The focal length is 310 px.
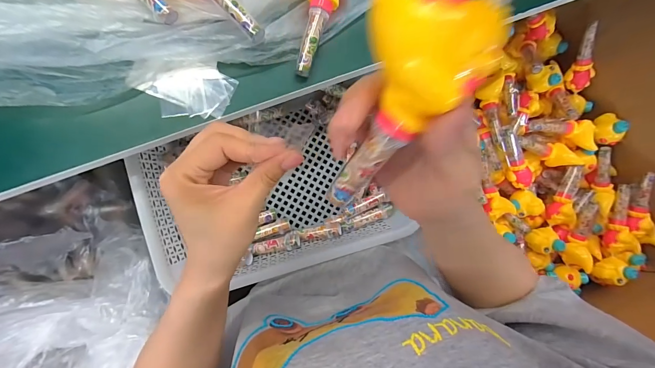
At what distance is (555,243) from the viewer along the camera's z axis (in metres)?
0.63

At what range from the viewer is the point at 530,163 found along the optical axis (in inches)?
24.95

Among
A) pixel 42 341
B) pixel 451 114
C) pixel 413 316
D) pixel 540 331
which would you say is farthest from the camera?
pixel 42 341

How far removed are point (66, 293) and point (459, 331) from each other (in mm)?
625

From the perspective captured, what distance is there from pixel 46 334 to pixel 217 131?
53.2 centimetres

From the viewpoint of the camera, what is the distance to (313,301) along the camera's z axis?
1.189ft

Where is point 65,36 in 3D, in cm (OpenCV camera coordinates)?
(-24.0, -13.5, 28.1)

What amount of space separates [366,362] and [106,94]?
0.35m

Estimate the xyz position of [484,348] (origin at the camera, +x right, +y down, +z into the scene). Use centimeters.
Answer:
(10.7, 11.2, 20.9)

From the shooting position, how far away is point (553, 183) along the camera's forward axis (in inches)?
25.96

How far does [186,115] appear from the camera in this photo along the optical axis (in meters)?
0.34

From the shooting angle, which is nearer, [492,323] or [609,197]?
[492,323]

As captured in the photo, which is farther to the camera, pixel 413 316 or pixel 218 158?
pixel 413 316

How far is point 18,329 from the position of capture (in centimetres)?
46.6

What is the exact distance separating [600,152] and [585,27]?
0.25 metres

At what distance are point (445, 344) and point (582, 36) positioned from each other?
697 millimetres

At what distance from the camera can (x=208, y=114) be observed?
340 millimetres

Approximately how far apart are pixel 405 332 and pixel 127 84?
357mm

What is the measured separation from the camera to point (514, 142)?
0.59 m

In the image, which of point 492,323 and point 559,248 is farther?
point 559,248

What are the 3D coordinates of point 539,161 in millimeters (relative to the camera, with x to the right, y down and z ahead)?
(435, -46, 632)

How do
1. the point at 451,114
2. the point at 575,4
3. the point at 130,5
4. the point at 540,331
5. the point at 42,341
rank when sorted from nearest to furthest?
the point at 451,114 → the point at 540,331 → the point at 130,5 → the point at 42,341 → the point at 575,4

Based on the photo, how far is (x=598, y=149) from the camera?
0.62 meters
